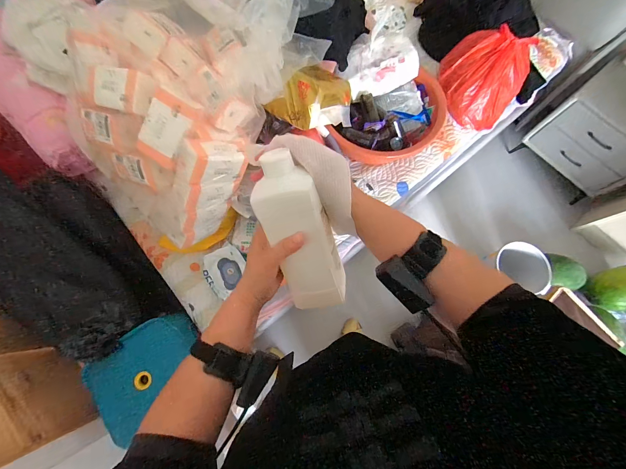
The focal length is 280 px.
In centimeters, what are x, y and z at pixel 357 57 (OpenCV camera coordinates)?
(14.5, -58.2, 93.9)

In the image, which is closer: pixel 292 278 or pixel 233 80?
pixel 292 278

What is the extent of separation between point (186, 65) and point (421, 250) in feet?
2.575

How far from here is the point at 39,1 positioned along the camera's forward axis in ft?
3.102

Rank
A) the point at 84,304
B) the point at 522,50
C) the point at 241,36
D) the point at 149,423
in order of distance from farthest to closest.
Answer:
1. the point at 522,50
2. the point at 84,304
3. the point at 241,36
4. the point at 149,423

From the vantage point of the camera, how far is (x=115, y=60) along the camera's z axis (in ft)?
2.303

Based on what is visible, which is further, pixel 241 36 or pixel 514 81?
pixel 514 81

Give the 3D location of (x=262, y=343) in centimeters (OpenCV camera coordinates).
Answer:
(-25.9, 55.1, 142.7)

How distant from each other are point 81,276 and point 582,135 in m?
2.207

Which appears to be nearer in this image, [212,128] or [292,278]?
[292,278]

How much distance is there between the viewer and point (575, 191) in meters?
1.624

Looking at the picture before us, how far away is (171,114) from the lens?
622 millimetres

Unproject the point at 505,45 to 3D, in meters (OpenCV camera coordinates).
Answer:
(0.674, -0.662, 1.012)

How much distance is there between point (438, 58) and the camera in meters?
1.305

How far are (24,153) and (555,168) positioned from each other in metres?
2.595

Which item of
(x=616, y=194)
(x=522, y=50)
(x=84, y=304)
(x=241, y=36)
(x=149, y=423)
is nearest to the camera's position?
(x=149, y=423)

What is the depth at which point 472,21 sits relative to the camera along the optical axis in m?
1.248

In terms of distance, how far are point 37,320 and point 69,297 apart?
8.0 centimetres

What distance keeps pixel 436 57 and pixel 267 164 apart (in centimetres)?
135.2

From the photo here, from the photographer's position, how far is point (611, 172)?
1427mm

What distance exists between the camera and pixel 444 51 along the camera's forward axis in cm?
129.0

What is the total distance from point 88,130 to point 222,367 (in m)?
0.742

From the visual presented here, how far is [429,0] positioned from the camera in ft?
4.206
